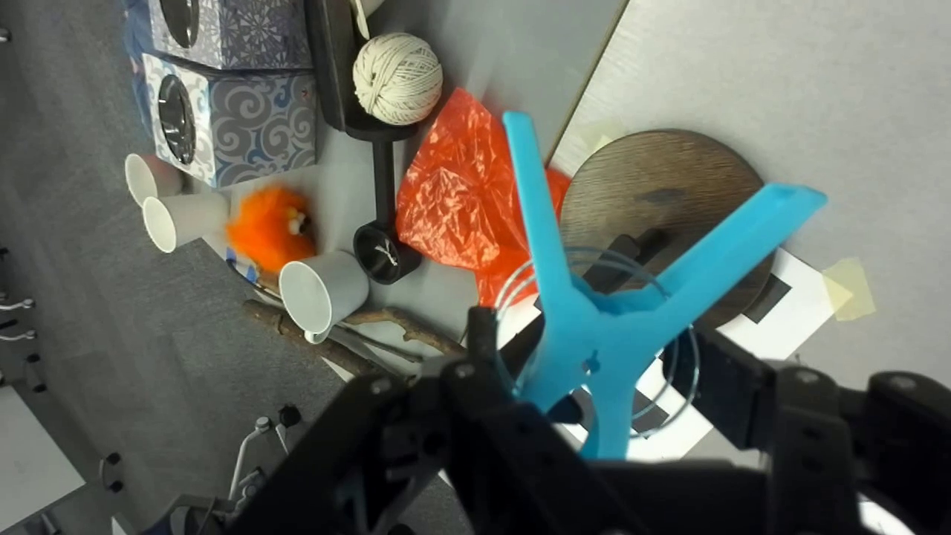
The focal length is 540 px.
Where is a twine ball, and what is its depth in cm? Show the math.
Location: (397, 78)
Opposite edges: (397, 32), (397, 126)
Size in the image = 126 − 32 = 94 px
Real size ≈ 8.1 cm
Distance from the camera = focal length × real size / size in the image = 540 × 8.1 / 94 = 46.5 cm
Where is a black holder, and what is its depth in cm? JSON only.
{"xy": [383, 179], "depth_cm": 55.8}
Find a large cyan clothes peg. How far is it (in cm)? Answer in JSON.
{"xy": [605, 334], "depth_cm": 15.5}
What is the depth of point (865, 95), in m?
0.351
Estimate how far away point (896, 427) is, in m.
0.106
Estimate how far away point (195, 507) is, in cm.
231.8
